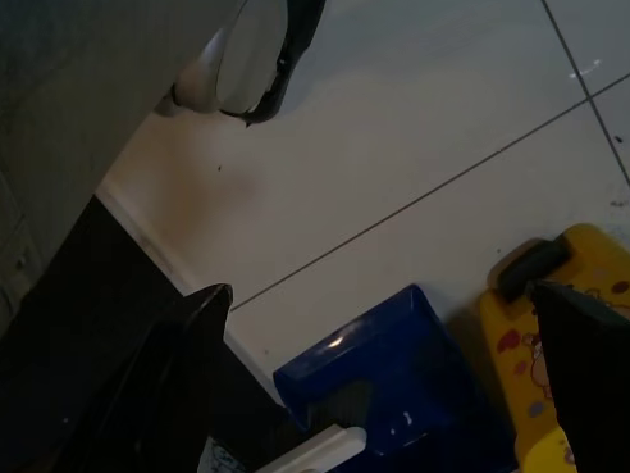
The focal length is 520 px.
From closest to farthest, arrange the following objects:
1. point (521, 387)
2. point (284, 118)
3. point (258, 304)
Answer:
1. point (521, 387)
2. point (284, 118)
3. point (258, 304)

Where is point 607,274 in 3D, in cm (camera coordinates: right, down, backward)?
(31.8, 4.2, -54.8)

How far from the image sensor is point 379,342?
0.753m

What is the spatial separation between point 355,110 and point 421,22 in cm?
12.9

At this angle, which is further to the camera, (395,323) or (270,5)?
(395,323)

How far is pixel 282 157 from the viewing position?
657 mm

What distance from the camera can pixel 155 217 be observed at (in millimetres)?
705

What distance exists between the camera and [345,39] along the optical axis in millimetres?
592

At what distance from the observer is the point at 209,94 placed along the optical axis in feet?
0.894

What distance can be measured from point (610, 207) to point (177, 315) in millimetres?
692

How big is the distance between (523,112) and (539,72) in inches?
1.96

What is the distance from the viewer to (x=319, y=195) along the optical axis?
677 mm

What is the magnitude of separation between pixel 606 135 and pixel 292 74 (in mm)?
394

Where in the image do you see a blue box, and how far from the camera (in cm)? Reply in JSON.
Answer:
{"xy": [393, 399], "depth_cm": 78.8}

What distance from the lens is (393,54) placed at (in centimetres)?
59.6

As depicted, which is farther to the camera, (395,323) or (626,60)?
(395,323)

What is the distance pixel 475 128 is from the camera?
627 millimetres

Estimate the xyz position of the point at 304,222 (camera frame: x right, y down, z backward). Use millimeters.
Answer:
(-15, -19, -694)
